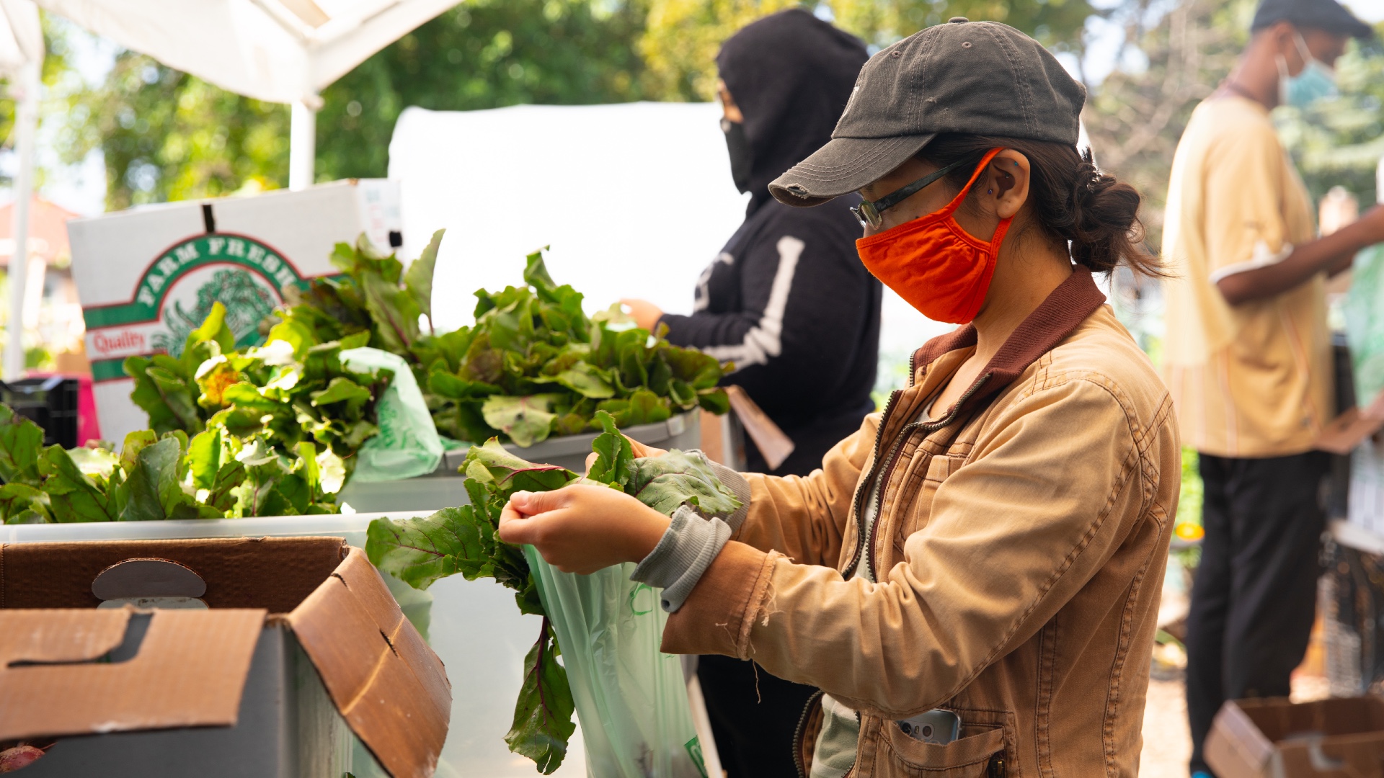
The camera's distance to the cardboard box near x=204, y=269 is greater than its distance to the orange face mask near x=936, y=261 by 62.4cm.
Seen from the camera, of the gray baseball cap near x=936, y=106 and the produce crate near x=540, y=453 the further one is the produce crate.
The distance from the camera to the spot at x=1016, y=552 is 99.2cm.
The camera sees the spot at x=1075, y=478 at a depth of 100.2cm.
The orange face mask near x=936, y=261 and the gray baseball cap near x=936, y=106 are 12.9cm apart.
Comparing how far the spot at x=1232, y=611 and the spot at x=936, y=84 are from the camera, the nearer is the spot at x=936, y=84.
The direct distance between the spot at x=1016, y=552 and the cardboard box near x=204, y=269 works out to 119.2cm.
